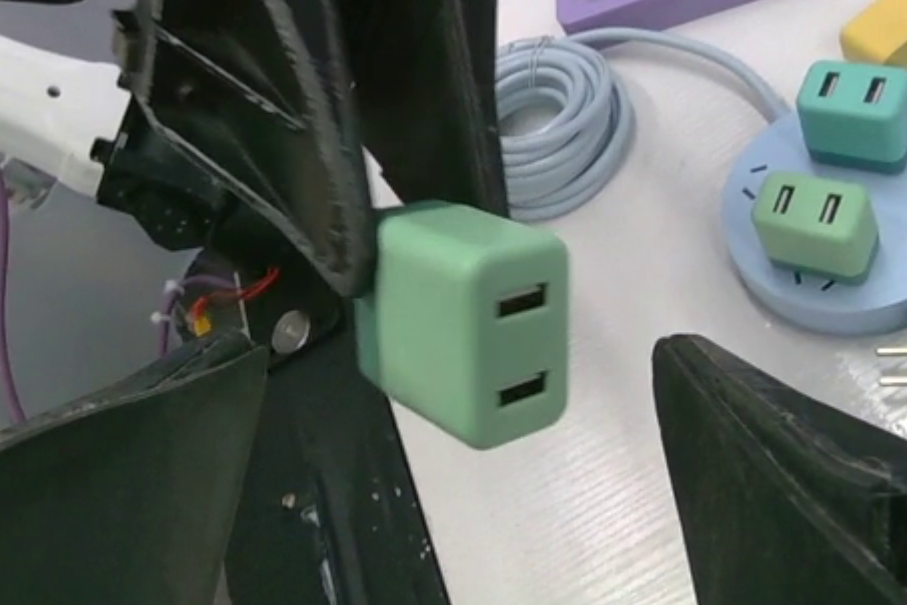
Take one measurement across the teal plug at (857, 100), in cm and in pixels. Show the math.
Physical size ≈ 4.4 cm
Opposite edges: (852, 166), (861, 64)
Apparent size = √((861 − 852)² + (166 − 64)²) = 102 px
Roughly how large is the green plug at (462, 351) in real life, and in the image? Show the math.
Physical size ≈ 4.7 cm
Opposite edges: (462, 207), (462, 441)
Apparent size = 441 − 207 = 234 px
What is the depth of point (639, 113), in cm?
45.2
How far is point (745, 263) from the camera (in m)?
0.350
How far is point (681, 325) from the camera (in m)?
0.384
